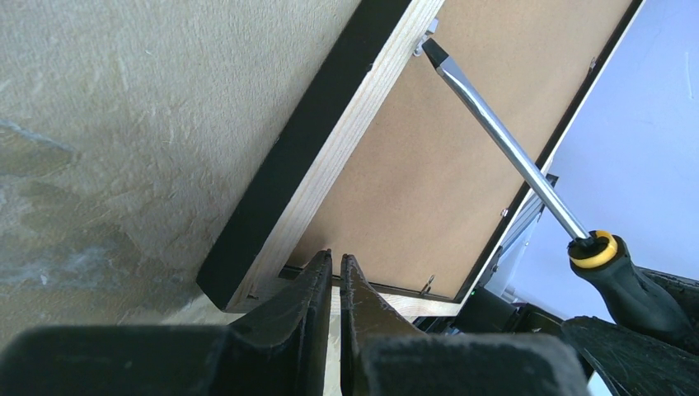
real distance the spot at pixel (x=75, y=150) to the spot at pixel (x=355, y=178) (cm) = 10
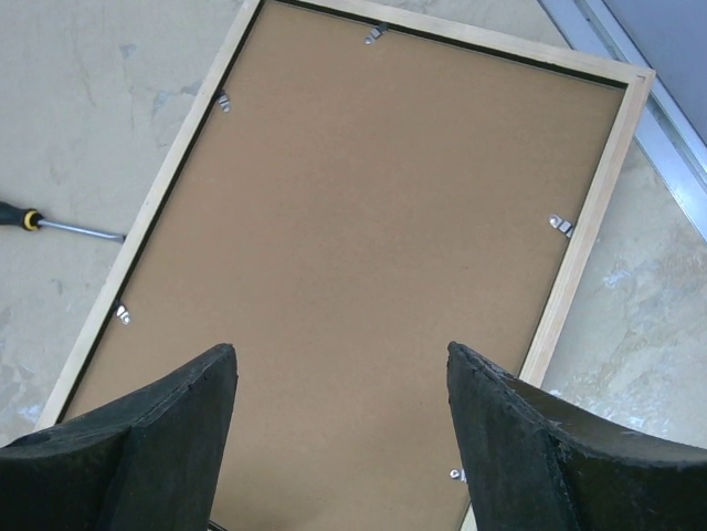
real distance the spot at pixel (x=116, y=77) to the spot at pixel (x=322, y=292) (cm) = 30
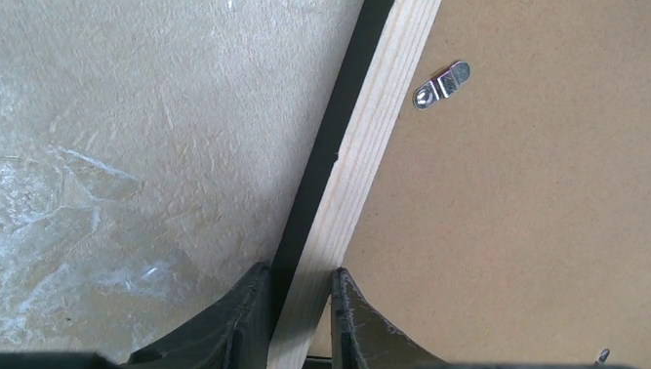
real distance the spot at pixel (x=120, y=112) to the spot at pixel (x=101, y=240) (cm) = 4
